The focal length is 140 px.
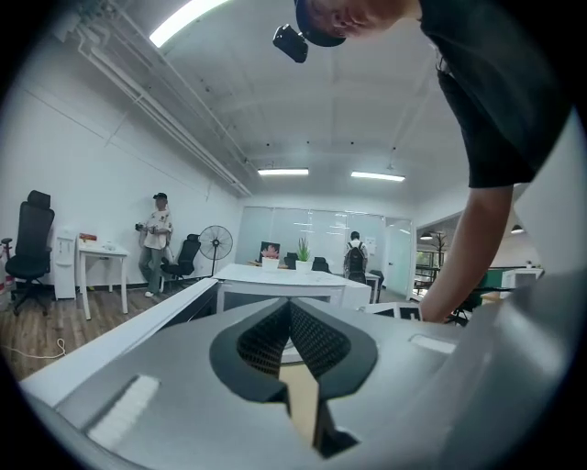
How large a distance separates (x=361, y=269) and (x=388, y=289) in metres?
3.003

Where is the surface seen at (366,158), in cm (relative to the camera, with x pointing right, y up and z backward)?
(210.3, 212.9, -343.0)

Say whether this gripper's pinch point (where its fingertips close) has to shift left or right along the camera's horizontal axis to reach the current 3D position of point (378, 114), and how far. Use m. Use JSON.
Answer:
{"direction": "right", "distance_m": 1.744}

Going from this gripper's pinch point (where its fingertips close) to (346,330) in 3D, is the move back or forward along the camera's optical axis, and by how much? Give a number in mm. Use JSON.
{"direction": "back", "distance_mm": 51}

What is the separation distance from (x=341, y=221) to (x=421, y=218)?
2.728 m

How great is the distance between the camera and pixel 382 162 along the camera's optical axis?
339.7cm

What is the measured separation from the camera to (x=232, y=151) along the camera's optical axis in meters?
3.230

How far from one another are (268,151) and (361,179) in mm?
3155

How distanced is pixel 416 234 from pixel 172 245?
6.853 m

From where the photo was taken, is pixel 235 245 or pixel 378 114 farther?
pixel 235 245

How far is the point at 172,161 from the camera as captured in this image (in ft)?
6.962

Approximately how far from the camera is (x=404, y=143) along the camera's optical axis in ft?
8.369

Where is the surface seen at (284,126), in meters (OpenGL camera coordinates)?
(-0.198, 2.533, -2.824)

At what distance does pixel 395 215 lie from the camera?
12.693 ft

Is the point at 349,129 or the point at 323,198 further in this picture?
the point at 323,198

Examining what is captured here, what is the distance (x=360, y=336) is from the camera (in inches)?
2.07

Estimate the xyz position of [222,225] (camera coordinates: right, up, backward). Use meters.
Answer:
(-2.131, 0.213, -3.910)

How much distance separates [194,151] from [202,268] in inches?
110.03

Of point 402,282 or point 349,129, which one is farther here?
point 402,282

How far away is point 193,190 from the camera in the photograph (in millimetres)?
2780

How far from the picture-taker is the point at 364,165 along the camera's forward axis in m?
3.736

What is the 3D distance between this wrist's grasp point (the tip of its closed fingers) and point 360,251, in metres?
2.608

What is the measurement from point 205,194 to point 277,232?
7.597 ft

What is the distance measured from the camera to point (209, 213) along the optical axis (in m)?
3.396

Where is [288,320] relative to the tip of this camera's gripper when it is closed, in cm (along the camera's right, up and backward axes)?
(-1.2, -1.7, 1.1)
